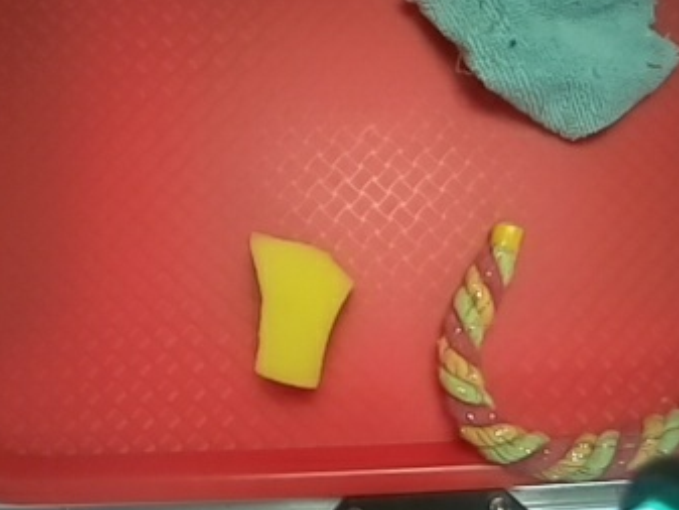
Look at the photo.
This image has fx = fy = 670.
For this image, determine the depth of the red tray at (73, 136). Round it. 30 cm.
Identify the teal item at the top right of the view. It is a piece of teal cloth with a ribbed, towel-like texture.
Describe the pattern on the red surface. A woven crisscross texture
depth from camera for the yellow sponge at (301, 309)
Round it. 28 cm.
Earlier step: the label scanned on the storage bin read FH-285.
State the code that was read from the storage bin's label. FH-285
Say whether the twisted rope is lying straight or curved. Curved
